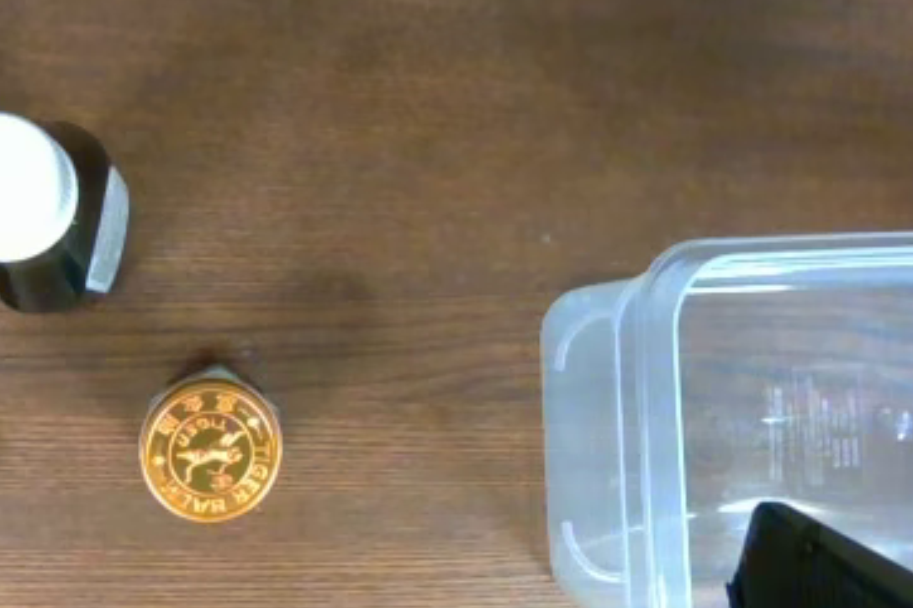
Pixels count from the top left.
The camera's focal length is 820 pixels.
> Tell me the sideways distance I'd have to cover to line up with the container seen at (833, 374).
0.191 m to the right.
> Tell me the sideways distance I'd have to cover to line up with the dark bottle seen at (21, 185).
0.067 m to the left.
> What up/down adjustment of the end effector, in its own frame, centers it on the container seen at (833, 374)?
0.108 m down.
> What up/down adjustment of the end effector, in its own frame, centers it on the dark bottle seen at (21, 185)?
0.013 m up.
